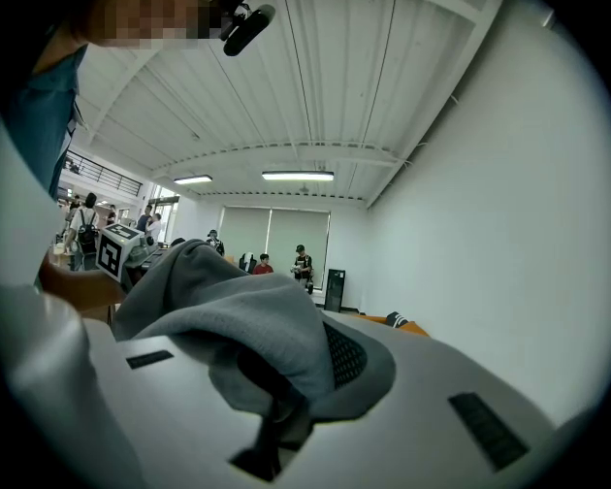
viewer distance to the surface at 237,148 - 2.08 m
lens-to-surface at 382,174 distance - 2.29 m
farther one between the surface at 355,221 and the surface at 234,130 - the surface at 355,221
